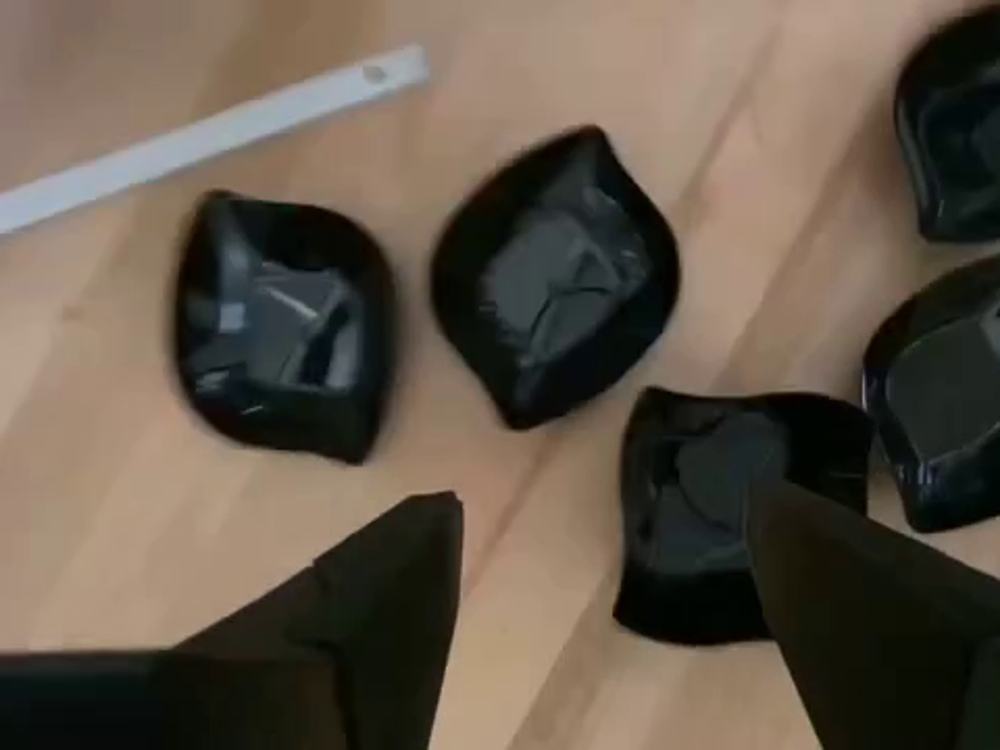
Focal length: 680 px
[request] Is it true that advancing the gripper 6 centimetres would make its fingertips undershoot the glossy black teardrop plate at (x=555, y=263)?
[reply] Yes.
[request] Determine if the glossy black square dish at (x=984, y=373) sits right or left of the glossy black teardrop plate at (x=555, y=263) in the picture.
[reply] Right.
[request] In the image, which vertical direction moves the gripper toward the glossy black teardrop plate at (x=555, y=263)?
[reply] Up.
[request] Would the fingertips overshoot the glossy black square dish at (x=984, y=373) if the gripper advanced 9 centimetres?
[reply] No.
